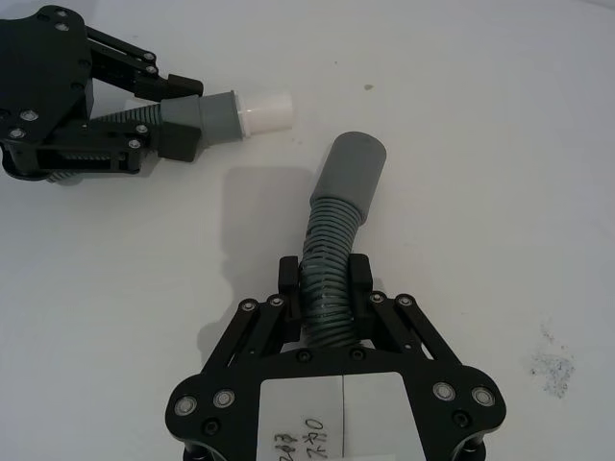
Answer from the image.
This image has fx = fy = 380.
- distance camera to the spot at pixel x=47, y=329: 15.1cm.
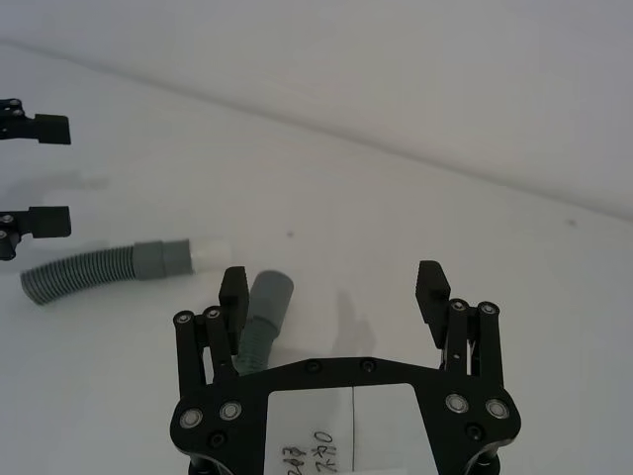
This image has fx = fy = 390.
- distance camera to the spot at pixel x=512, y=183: 44.1cm.
